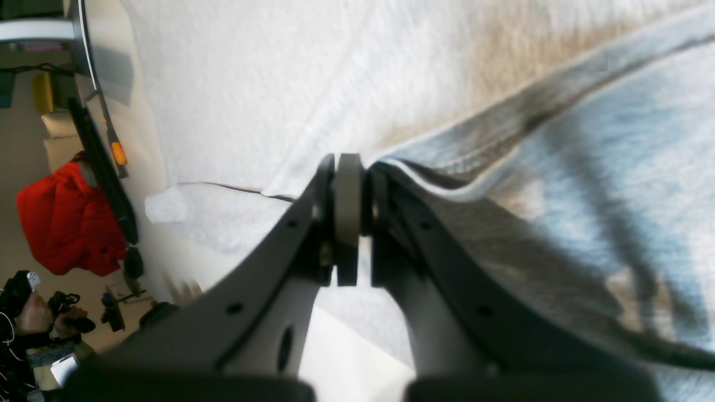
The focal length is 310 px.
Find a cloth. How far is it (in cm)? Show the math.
Pixel: (70, 226)
Opposite edges: (46, 177), (90, 270)
Size in pixels = sqrt((90 - 46)^2 + (270 - 177)^2) = 103 px
True size: about 48.0 cm
Depth = focal length * true size / size in pixels = 310 * 48.0 / 103 = 144.5 cm
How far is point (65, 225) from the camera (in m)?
1.39
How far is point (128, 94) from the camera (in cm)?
48.7
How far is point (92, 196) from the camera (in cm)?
140.7
